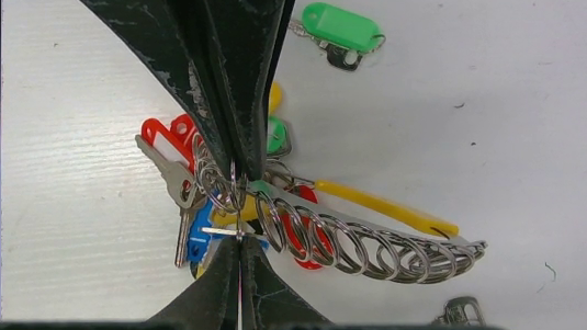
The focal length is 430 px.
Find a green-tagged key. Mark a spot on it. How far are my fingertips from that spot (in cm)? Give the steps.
Where the fingertips would meet: at (241, 245), depth ≈ 14.9 cm
Green-tagged key: at (340, 31), depth ≈ 24.7 cm
Forward = object depth − fingertip depth = 24.7 − 14.9 = 9.8 cm
Right of the fingertips ≈ 5.6 cm
Down from the fingertips ≈ -11.3 cm
Total distance = √(forward² + right² + down²) = √(9.8² + 5.6² + (-11.3)²) = 16.0 cm
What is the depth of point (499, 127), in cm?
24.7
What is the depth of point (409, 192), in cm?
24.1
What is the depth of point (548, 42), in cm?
25.5
